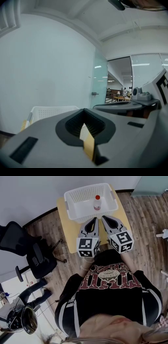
The depth at the basket at x=49, y=113 is 30 cm.
Along the optical axis, the spot at x=63, y=86 is offset behind the spot at x=37, y=89 by 27 cm.
The spot at x=72, y=100 is at a depth of 95 cm.
Between the spot at x=39, y=102 and the spot at x=72, y=93, the lens is nearest to the spot at x=39, y=102.
Looking through the camera, the spot at x=49, y=47 is about 59 cm away.
